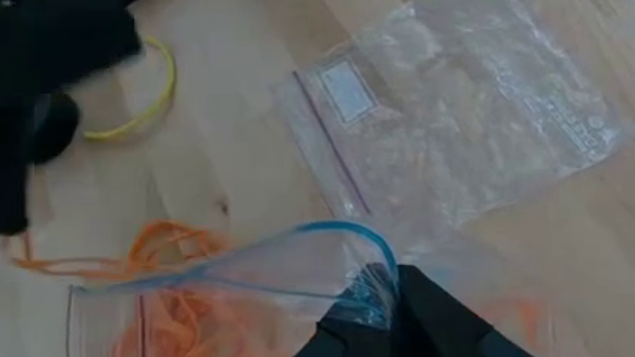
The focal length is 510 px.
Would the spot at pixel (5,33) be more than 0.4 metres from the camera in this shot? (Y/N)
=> N
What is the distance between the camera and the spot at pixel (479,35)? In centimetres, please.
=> 32.7 centimetres
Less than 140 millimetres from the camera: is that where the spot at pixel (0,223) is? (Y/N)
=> N
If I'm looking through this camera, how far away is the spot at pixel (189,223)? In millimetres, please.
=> 340 millimetres
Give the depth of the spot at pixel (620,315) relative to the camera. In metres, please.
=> 0.233 metres
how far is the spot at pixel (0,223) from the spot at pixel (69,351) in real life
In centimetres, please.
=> 11.8 centimetres
